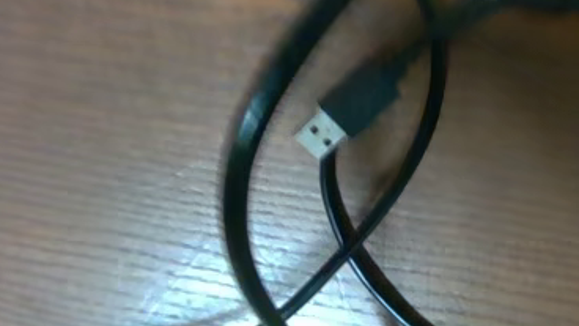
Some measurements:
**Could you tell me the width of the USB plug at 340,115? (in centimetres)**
That'd be about 1.6 centimetres.

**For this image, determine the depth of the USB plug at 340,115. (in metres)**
Approximately 0.160 metres.

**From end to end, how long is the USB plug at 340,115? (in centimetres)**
Somewhere around 3.9 centimetres.

